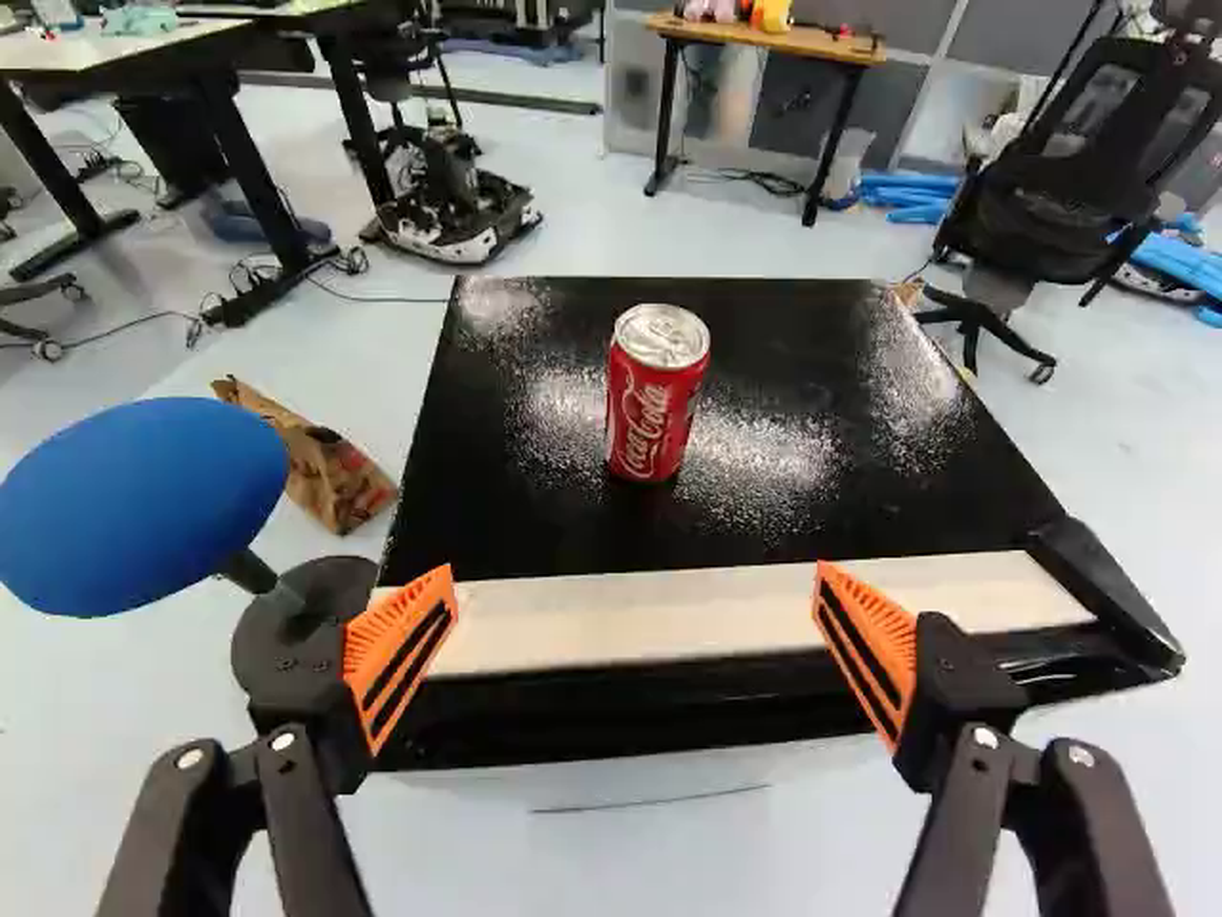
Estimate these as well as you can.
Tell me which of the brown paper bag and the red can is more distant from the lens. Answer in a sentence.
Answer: Between the brown paper bag and the red can, the more distant from the lens is the brown paper bag.
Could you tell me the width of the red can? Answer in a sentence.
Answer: The red can measures 5.4 centimetres across.
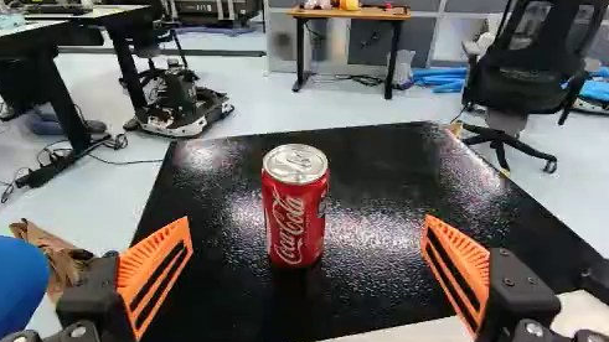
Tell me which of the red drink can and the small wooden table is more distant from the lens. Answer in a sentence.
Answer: Between the red drink can and the small wooden table, the more distant from the lens is the small wooden table.
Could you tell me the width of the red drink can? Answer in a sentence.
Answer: The red drink can measures 5.2 centimetres across.
